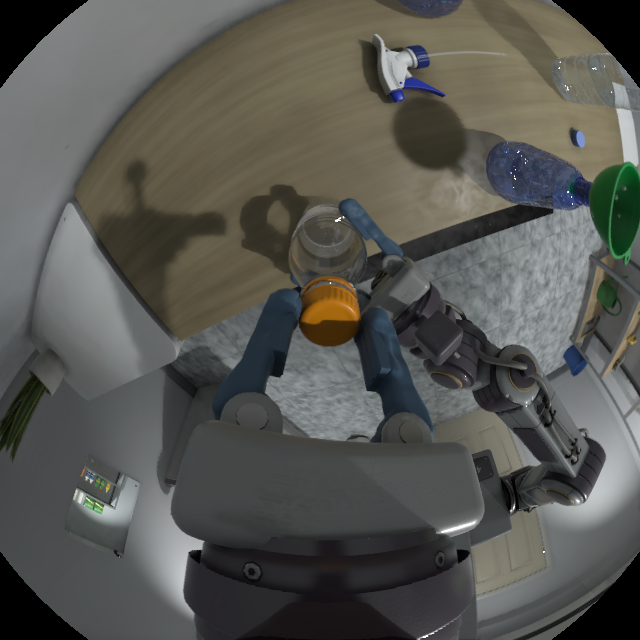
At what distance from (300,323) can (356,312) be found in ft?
0.091

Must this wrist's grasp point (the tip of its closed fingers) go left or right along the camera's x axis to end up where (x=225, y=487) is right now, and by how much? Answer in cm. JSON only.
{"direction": "left", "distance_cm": 2.2}

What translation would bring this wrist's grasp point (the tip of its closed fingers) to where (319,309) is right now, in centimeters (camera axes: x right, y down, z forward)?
(-0.5, -0.3, -1.2)

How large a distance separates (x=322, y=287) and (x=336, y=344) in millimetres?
31

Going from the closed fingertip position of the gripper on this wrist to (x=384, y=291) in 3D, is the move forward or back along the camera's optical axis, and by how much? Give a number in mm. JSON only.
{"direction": "forward", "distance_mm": 74}

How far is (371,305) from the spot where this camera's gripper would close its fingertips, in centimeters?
9.3

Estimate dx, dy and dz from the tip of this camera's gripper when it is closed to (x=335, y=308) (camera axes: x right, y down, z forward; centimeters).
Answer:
(0.3, -0.4, -1.2)

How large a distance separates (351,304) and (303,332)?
0.092 ft

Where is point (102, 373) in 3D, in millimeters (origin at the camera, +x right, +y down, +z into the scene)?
(-705, 173, 529)

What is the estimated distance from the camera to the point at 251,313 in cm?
137.8

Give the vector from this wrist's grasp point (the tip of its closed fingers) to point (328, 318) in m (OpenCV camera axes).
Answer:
(-0.001, 0.001, -0.009)

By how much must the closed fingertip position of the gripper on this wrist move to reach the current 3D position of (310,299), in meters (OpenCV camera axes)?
(-0.009, -0.008, -0.010)

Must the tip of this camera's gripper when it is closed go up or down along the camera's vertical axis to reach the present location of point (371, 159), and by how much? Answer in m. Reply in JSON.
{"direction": "up", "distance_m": 0.195}

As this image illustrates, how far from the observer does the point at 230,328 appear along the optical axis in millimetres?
1452

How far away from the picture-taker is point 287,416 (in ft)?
6.884

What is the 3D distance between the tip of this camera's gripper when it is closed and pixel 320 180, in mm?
220

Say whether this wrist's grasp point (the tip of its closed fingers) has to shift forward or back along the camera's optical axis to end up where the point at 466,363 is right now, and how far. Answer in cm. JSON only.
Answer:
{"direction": "forward", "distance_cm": 7.1}

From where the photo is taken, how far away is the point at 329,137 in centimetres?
22.6

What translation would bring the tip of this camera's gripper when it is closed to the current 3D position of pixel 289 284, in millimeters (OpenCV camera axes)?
(-50, -52, 230)

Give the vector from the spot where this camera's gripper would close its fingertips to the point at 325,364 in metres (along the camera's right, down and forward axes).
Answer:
(0.034, 0.311, 1.512)
